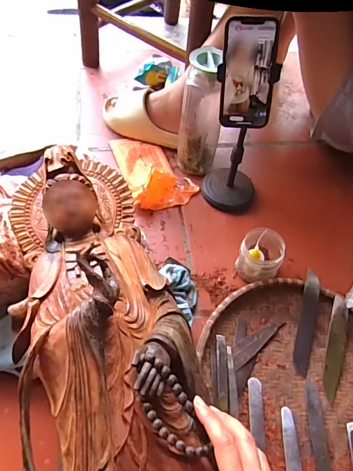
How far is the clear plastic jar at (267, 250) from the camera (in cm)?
65.1
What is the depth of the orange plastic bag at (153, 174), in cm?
78.2
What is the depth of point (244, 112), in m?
0.61
